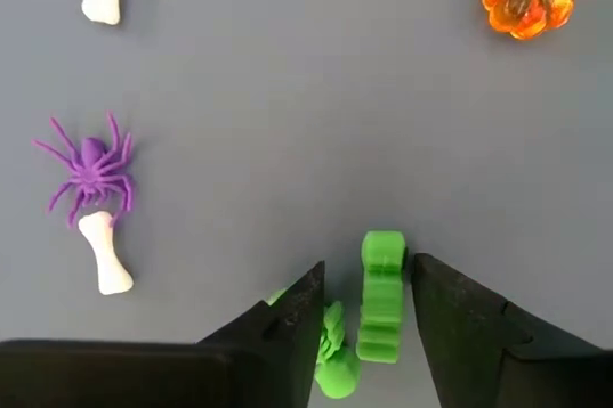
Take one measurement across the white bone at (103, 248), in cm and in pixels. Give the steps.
True size ≈ 2.4 cm
Endpoints: (92, 214), (118, 292)
Size in pixels = √((118 - 92)² + (292 - 214)²) = 82 px
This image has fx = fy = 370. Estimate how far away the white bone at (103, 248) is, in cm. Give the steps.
Distance = focal length · true size / size in pixels = 370 · 2.4 / 82 = 10.8 cm
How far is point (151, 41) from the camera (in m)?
0.107
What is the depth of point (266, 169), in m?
0.109
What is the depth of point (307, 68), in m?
0.106
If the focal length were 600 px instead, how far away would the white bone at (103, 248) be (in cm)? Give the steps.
Distance = focal length · true size / size in pixels = 600 · 2.4 / 82 = 17.6 cm
